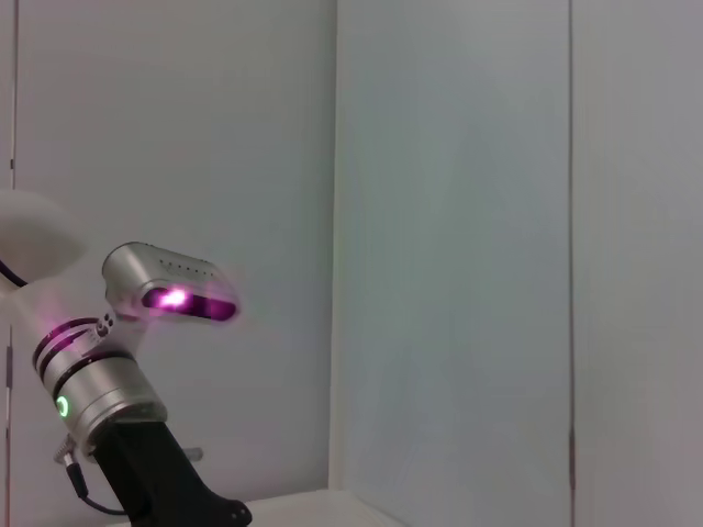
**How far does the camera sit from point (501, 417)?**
From where the picture was taken, point (501, 417) is about 63.2 cm away.

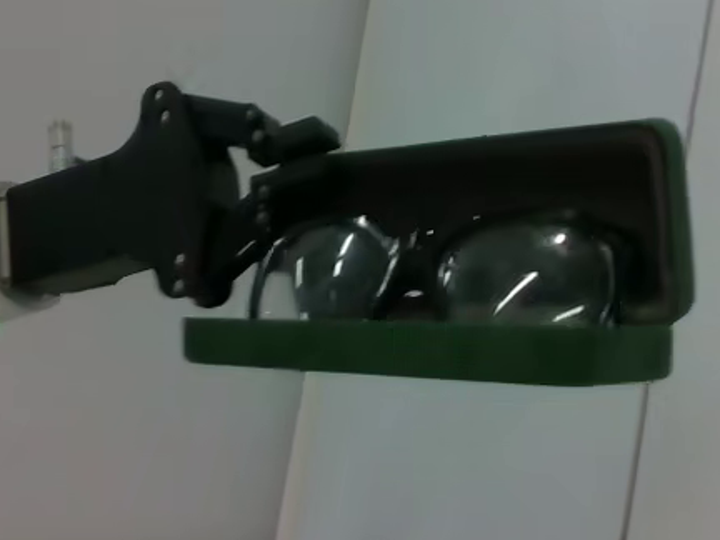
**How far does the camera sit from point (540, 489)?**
From where the picture was taken, point (540, 489) is about 65.5 cm away.

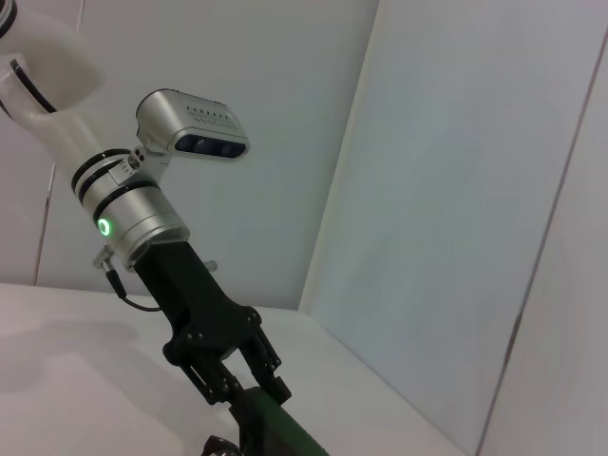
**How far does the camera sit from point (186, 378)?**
From where the picture was taken, point (186, 378) is about 58.8 cm away.

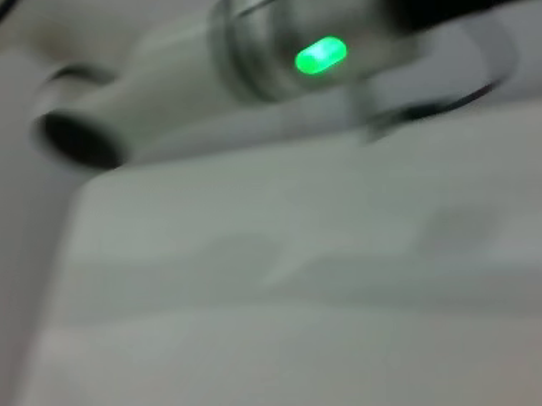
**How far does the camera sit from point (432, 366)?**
From where the picture was taken, point (432, 366) is about 44.3 cm away.

